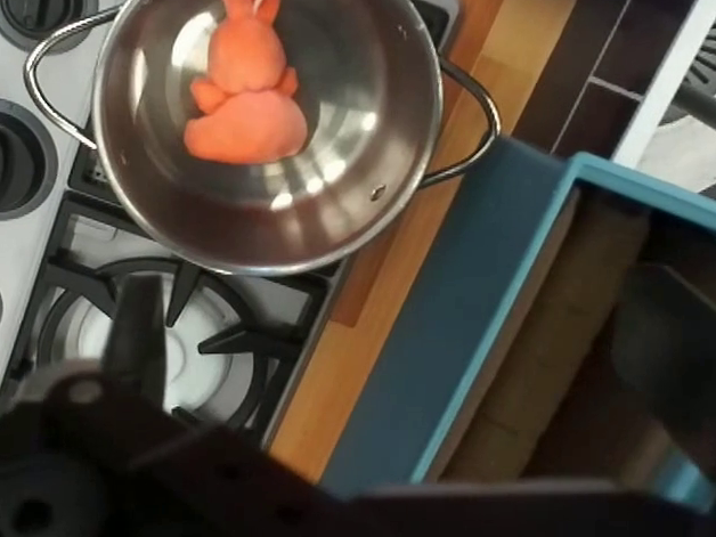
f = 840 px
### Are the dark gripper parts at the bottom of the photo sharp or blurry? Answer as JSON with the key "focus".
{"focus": "blurry"}

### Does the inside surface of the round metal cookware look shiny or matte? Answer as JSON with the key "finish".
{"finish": "shiny"}

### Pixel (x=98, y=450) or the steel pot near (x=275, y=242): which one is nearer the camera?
Pixel (x=98, y=450).

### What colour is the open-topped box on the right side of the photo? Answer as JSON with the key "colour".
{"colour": "blue"}

